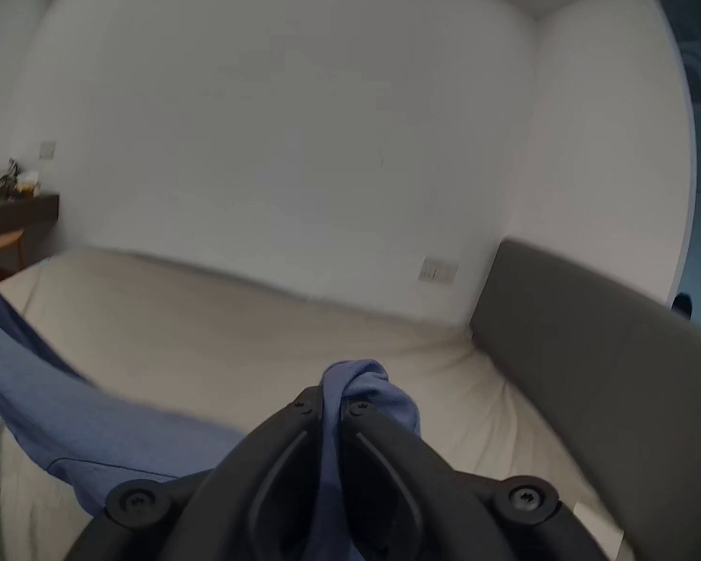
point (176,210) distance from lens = 97 cm.
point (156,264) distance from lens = 92 cm.
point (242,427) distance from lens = 43 cm.
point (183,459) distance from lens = 32 cm.
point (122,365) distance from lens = 43 cm.
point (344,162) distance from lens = 98 cm.
